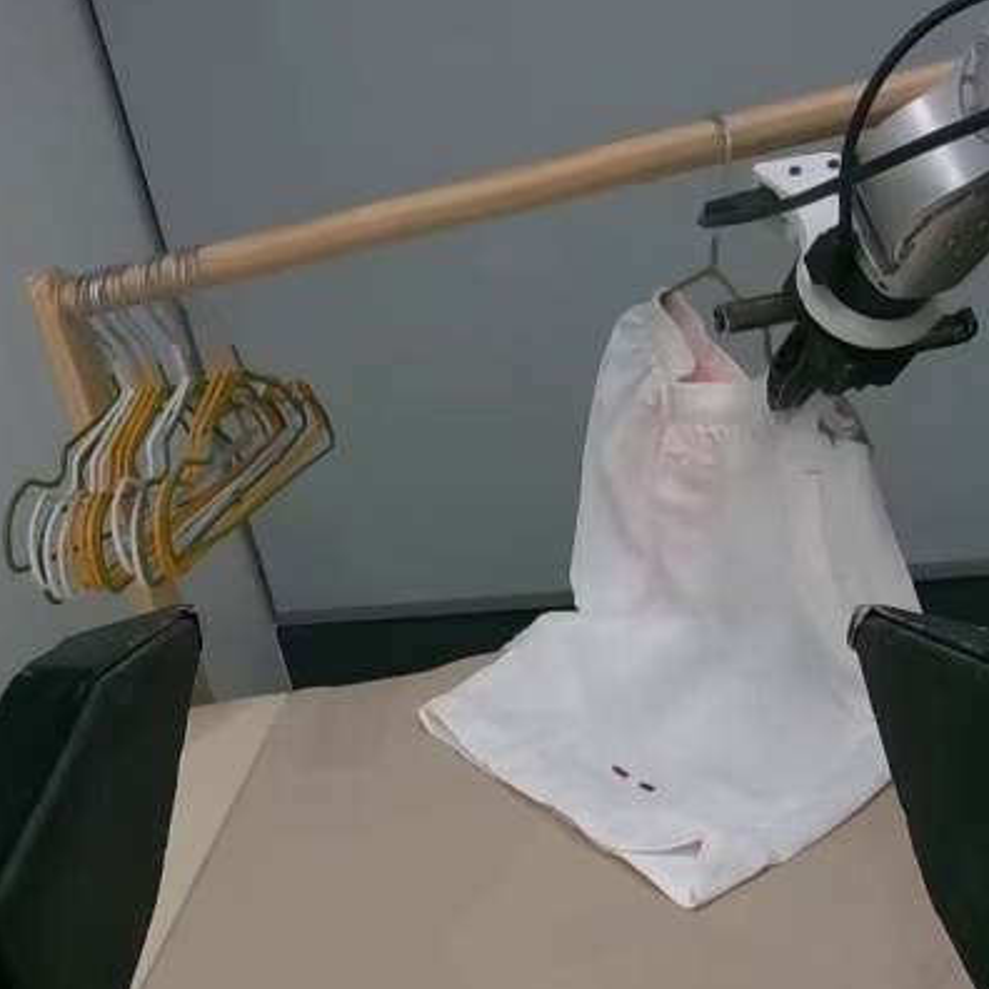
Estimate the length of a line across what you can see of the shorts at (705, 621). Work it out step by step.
Actual size ≈ 27.2 cm
Endpoints: (572, 825), (848, 405)
Size in pixels = √((848 − 572)² + (825 − 405)²) = 503 px
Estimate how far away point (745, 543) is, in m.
0.59
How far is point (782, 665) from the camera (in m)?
0.57
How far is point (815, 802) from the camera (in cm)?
47.2
